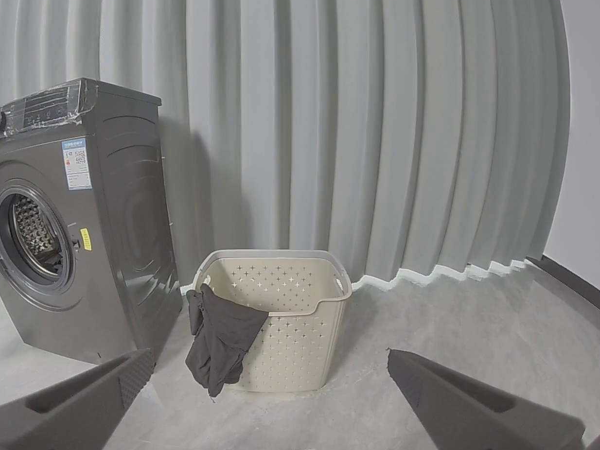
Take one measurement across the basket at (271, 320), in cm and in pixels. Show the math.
Real size ≈ 42.2 cm
Endpoints: (270, 392), (272, 250)
Size in the image = √((272 - 270)² + (392 - 250)²) = 142 px
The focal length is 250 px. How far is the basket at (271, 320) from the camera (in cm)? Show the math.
Distance = focal length × real size / size in the image = 250 × 42.2 / 142 = 74.3 cm
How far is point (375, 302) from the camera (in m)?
1.065
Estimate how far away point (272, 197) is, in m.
1.052
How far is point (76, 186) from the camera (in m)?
0.484
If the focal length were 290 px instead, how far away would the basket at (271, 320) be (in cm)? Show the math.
Distance = focal length × real size / size in the image = 290 × 42.2 / 142 = 86.2 cm
